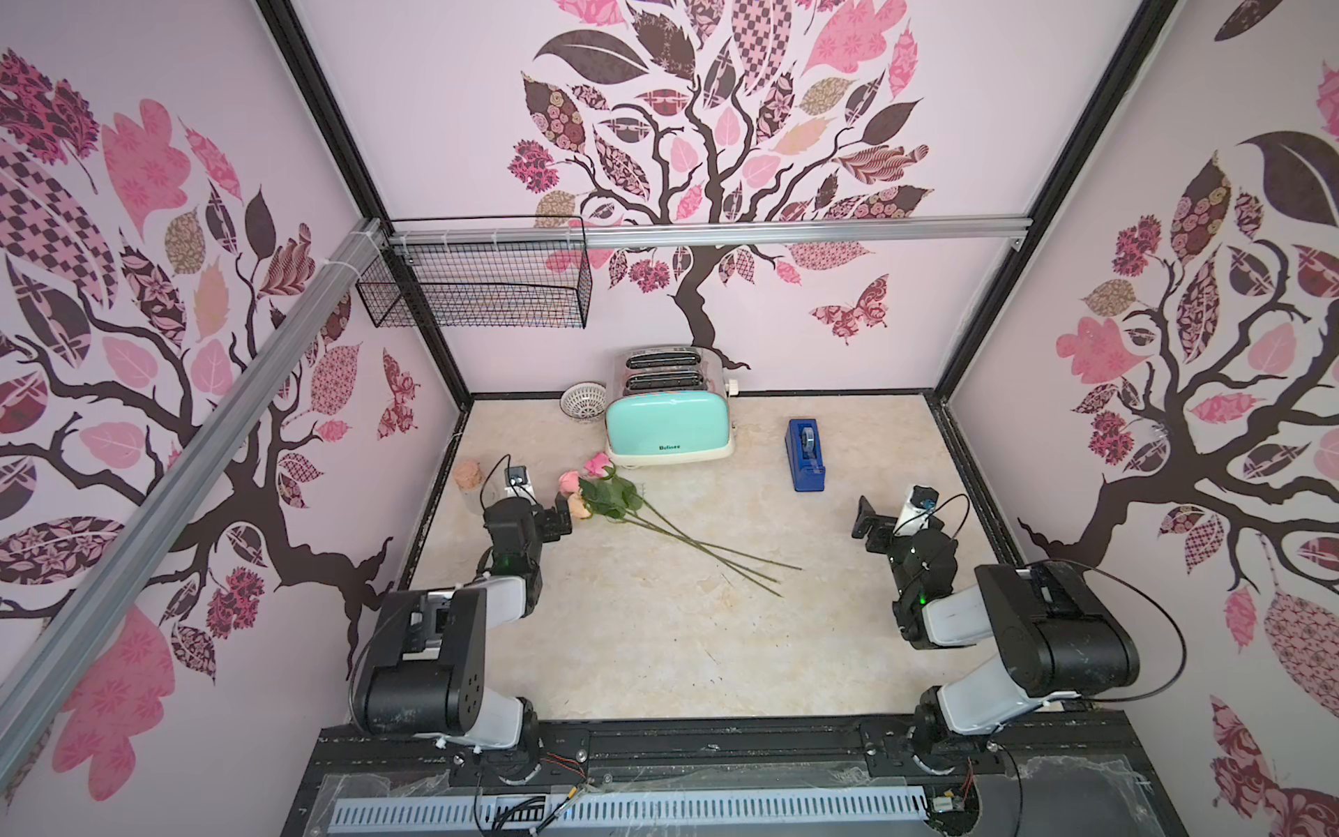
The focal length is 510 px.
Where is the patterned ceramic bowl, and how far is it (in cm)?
(582, 400), 119.3 cm
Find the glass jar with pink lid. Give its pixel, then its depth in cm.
(467, 471), 95.2 cm
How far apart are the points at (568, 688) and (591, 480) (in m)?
0.390
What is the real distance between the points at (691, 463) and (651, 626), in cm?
35.0
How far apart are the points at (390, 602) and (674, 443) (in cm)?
65.1
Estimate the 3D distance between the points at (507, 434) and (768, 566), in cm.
65.6
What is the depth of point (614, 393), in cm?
101.1
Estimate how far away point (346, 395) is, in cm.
85.3
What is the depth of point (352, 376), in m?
0.865
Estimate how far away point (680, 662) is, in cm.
84.4
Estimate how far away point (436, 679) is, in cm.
44.9
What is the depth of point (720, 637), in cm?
87.3
